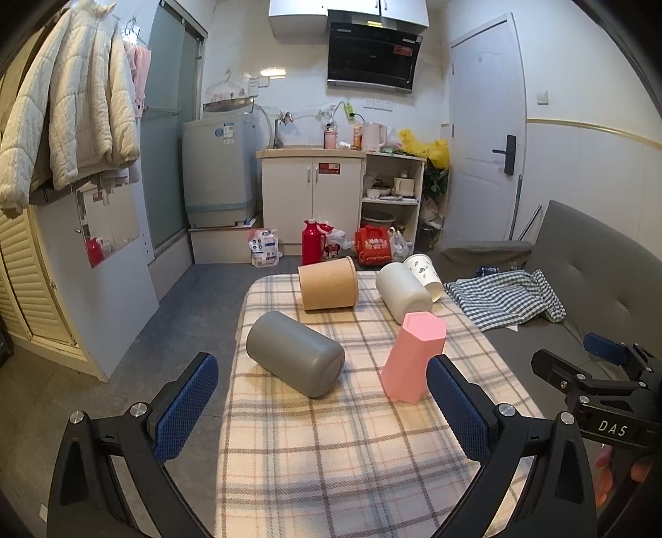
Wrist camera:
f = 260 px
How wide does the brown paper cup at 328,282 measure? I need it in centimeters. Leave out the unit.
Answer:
9.1
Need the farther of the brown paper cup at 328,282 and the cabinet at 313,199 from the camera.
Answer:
cabinet
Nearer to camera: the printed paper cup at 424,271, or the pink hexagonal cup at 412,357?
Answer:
pink hexagonal cup
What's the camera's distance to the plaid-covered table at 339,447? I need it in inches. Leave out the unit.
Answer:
8.7
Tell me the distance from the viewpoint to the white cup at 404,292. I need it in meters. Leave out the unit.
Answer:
0.383
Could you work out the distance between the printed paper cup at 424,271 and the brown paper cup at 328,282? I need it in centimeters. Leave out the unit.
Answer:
19.2
